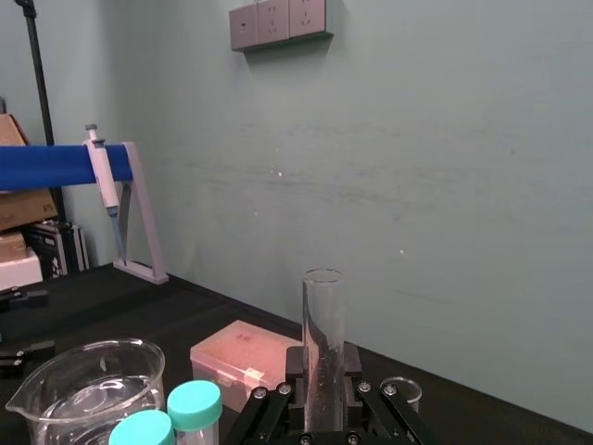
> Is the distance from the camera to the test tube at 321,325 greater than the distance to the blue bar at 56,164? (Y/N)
N
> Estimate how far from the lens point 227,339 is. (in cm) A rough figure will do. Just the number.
43
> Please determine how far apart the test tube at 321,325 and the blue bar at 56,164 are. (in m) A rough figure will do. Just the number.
0.62
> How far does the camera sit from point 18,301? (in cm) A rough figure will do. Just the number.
38
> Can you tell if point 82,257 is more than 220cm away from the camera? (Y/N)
N
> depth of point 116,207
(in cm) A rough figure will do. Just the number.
65
